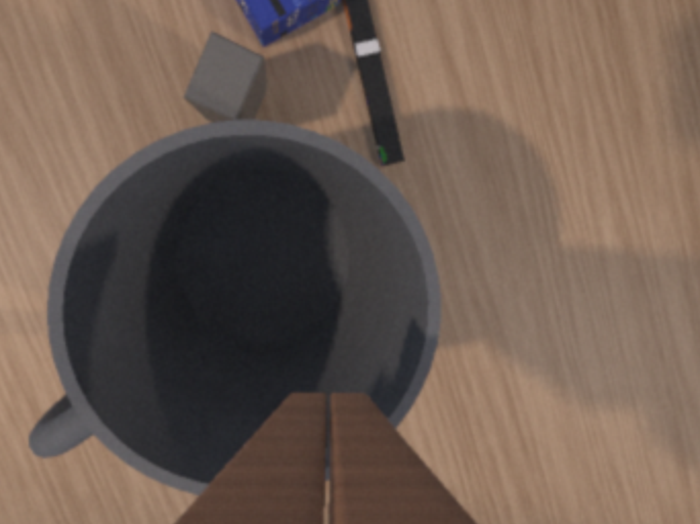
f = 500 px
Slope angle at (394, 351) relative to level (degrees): 89
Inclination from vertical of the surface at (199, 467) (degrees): 0
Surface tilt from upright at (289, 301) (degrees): 90
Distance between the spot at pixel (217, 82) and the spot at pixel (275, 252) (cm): 8.3
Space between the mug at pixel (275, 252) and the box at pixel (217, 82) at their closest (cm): 0.7
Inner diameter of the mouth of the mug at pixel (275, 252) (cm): 8.8
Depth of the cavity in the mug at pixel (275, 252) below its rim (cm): 10.2
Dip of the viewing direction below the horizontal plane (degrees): 78
